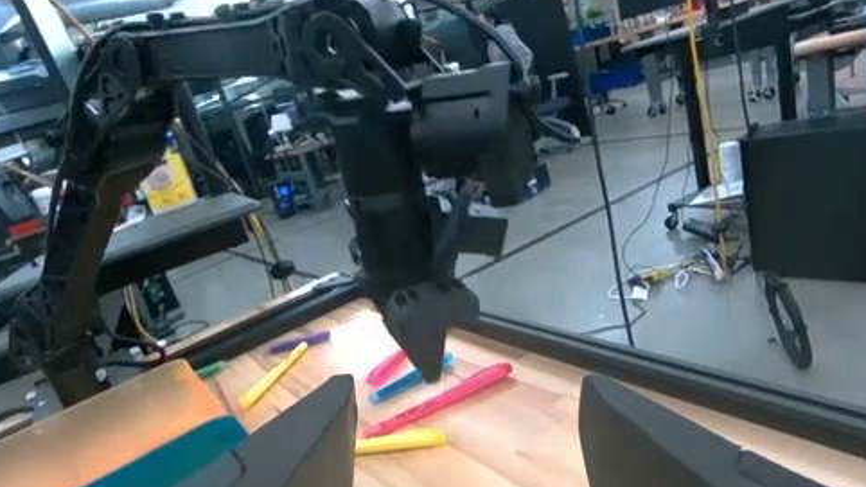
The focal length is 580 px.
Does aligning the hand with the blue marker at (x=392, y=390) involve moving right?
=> No.
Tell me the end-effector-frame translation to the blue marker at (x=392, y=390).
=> Left by 3.3 centimeters; down by 20.8 centimeters; forward by 37.5 centimeters.
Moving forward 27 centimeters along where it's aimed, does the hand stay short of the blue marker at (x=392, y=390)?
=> Yes.
